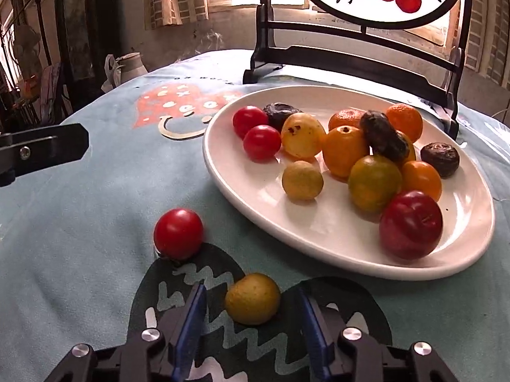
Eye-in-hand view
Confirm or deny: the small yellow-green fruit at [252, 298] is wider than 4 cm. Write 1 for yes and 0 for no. 0
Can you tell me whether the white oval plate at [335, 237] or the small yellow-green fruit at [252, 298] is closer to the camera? small yellow-green fruit
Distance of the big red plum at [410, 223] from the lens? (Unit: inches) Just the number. 4.3
